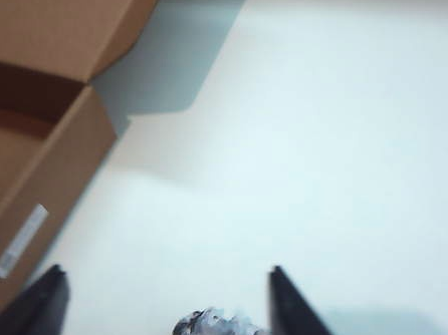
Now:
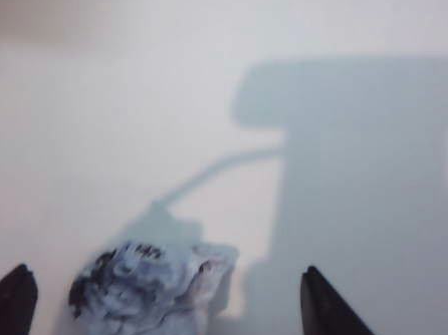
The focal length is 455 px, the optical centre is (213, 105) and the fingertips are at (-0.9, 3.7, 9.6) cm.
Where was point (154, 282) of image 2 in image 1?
[227, 332]
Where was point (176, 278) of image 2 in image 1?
[241, 332]
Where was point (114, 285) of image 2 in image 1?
[198, 333]
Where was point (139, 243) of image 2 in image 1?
[214, 313]
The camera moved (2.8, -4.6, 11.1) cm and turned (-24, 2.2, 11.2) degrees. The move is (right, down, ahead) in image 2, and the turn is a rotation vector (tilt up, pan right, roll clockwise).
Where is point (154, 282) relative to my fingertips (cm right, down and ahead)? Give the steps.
In image 1: (227, 332)
Lens distortion: small
Without the rotation = (227, 332) rotated by (24, -2.2, -11.2) degrees = (231, 121)
Disparity in y = 121 − 282 = -161 px
Pixels from centre = 121 − 105 = 16 px
Depth = (focal length × move down − pixels from centre × move ahead) / disparity = (455 × (-4.6) − 16 × 11.1) / (-161) = (-2093 − 177.6) / (-161) = -2270.6 / (-161) = 14.1 cm
Right of the camera = (x − centre x) × depth / focal length = (154 − 213) × 14.1 / 455 = -1.8 cm
Down from the camera = (y − centre y) × depth / focal length = (282 − 105) × 14.1 / 455 = 5.5 cm
Offset = (right, down, depth) − fingertips = (-1.8, 5.5, 14.1) − (-0.9, 3.7, 9.6) = (-0.9, 1.8, 4.5) cm
Between the fingers? no
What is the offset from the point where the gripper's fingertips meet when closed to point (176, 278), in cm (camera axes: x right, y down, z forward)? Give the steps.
In image 1: (241, 332)
Lens distortion: small
Without the rotation = (241, 332) rotated by (24, -2.2, -11.2) degrees = (243, 119)
Disparity in y = 119 − 278 = -159 px
Pixels from centre = 119 − 105 = 14 px
Depth = (focal length × move down − pixels from centre × move ahead) / disparity = (455 × (-4.6) − 14 × 11.1) / (-159) = (-2093 − 155.4) / (-159) = -2248.4 / (-159) = 14.1 cm
Right of the camera = (x − centre x) × depth / focal length = (176 − 213) × 14.1 / 455 = -1.1 cm
Down from the camera = (y − centre y) × depth / focal length = (278 − 105) × 14.1 / 455 = 5.4 cm
Offset = (right, down, depth) − fingertips = (-1.1, 5.4, 14.1) − (-0.9, 3.7, 9.6) = (-0.2, 1.7, 4.5) cm
Between the fingers? no
